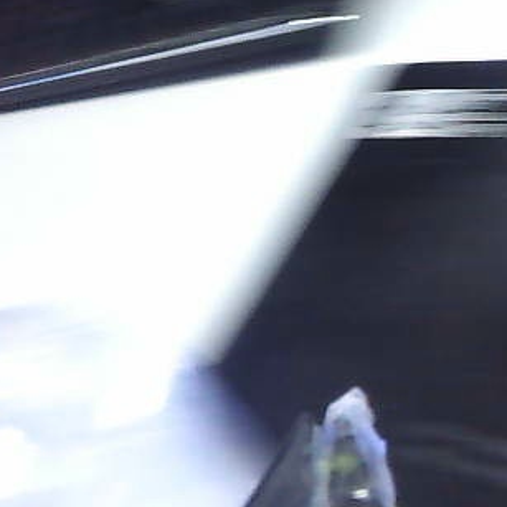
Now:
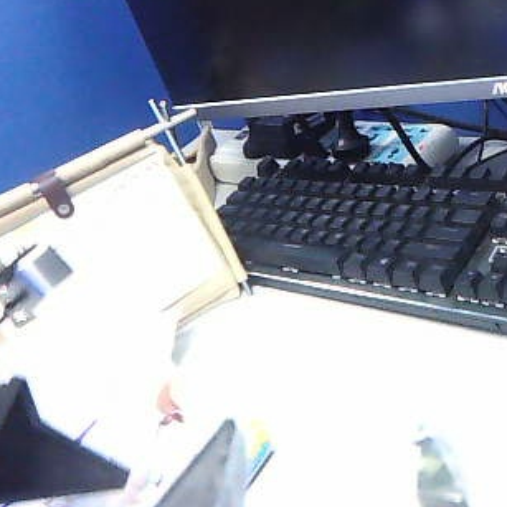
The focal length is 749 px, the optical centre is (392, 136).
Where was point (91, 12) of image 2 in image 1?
out of view
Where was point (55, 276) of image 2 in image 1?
out of view
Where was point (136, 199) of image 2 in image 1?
out of view
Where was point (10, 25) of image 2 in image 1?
out of view
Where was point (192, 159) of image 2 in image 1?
out of view
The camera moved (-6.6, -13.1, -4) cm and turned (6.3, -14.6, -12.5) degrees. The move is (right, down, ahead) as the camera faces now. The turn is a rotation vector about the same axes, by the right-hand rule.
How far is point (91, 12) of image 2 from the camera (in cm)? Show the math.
Same point in image 1: out of view, so can't triangulate
Depth by eye ≈ 81.9 cm
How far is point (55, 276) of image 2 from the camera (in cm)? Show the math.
Same point in image 1: out of view, so can't triangulate
Depth by eye ≈ 40.9 cm
